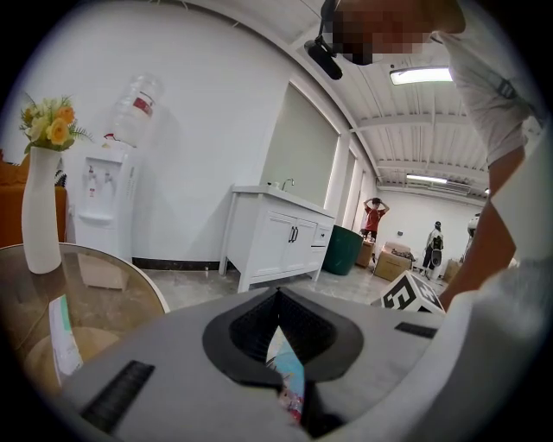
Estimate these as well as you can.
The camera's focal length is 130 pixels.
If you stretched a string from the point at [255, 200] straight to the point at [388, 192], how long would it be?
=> about 199.2 in
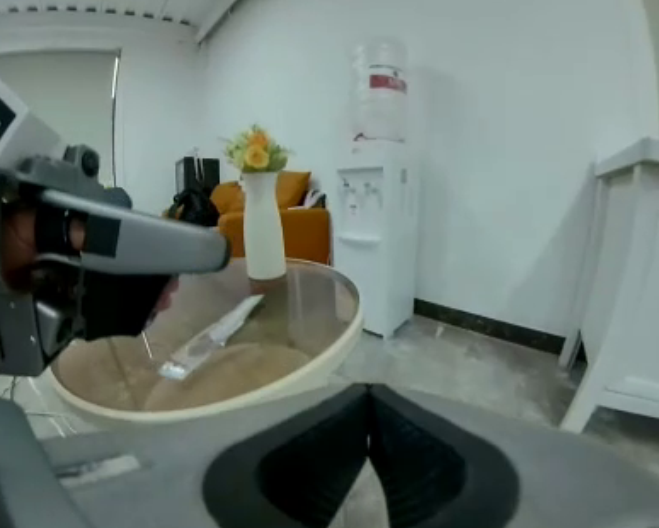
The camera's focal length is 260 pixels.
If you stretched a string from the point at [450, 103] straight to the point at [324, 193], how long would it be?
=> about 36.9 in
